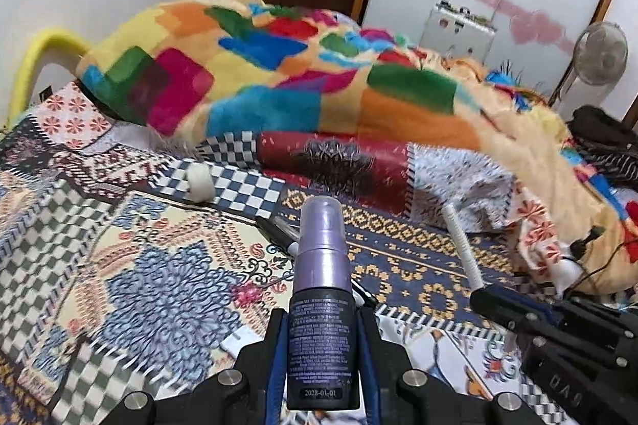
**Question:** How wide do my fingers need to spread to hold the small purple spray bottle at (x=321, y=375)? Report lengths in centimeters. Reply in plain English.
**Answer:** The physical width of the small purple spray bottle at (x=321, y=375) comes out to 2.3 cm.

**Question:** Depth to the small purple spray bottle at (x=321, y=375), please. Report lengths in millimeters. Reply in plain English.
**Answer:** The distance between the lens and the small purple spray bottle at (x=321, y=375) is 93 mm.

